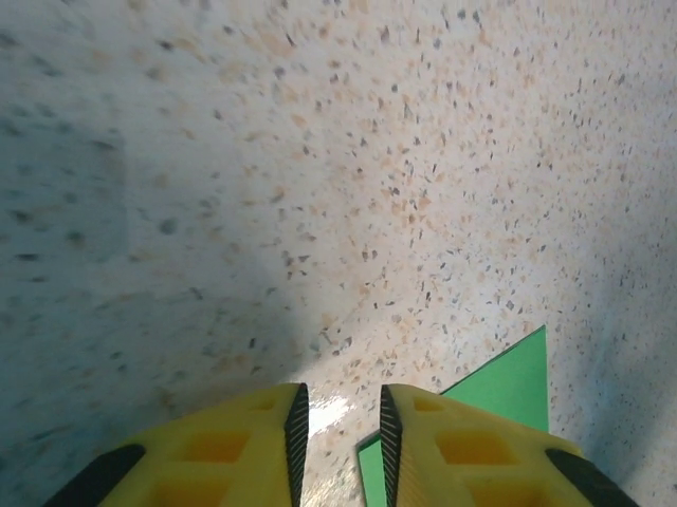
How far do the fingertips need to slide left or right to match up with the green paper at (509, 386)?
Options: right: 6.3 cm | left: 6.3 cm
=> right: 6.3 cm
10 cm forward along the gripper axis — would that still leave it short of the green paper?
Options: Yes | No
=> No
